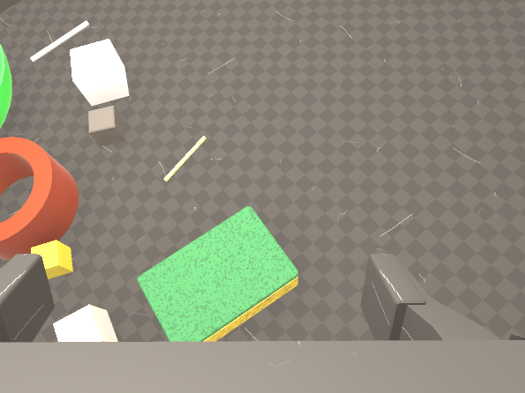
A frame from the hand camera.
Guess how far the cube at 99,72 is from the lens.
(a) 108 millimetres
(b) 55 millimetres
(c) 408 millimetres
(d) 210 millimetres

c

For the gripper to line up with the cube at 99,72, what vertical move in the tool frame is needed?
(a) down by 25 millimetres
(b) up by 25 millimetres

b

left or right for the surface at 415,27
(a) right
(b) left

a

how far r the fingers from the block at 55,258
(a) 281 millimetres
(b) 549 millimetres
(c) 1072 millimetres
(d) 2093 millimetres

a

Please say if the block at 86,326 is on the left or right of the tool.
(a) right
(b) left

b

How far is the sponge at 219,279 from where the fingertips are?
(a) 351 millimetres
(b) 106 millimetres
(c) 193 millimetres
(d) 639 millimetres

c

